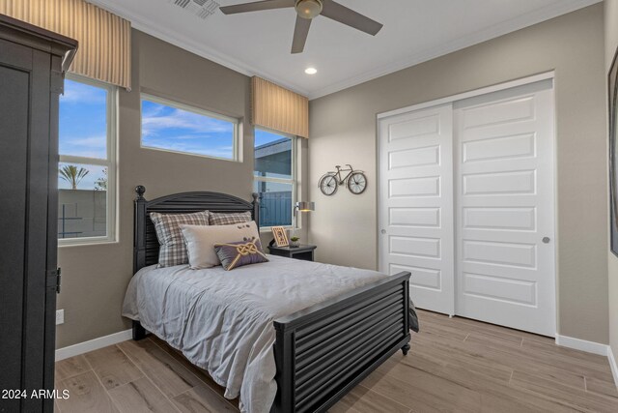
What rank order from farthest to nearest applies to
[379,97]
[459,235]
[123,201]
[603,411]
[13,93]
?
[379,97] > [459,235] > [123,201] > [603,411] > [13,93]

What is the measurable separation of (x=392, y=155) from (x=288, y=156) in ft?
5.29

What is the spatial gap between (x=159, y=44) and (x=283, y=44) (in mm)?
1241

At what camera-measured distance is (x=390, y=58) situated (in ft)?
11.9

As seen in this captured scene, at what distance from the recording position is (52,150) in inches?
41.8

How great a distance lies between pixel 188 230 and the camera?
9.09 ft

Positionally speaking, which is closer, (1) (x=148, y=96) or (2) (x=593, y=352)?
(2) (x=593, y=352)

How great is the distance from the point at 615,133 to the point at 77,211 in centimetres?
397

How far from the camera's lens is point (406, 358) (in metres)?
2.43

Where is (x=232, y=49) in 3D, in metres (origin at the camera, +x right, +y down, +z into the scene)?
(-0.86, -1.75, 3.42)

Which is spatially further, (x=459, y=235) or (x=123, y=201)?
(x=459, y=235)

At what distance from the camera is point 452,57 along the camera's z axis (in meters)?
3.36

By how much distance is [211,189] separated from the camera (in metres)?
3.51

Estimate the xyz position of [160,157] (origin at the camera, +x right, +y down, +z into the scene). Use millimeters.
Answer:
(-1487, -494, 3070)

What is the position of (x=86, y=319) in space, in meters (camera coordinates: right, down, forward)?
(-1.85, 0.94, 2.55)

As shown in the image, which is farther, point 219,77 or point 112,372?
point 219,77

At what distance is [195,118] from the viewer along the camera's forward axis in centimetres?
356

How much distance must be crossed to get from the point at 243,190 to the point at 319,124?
1623 millimetres

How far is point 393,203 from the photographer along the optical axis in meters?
3.89

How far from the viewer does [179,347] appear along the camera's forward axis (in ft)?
6.90

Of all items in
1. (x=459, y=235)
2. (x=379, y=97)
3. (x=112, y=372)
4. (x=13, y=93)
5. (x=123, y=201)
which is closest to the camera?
(x=13, y=93)

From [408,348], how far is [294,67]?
11.0ft

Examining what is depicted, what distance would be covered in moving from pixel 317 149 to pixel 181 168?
212 centimetres
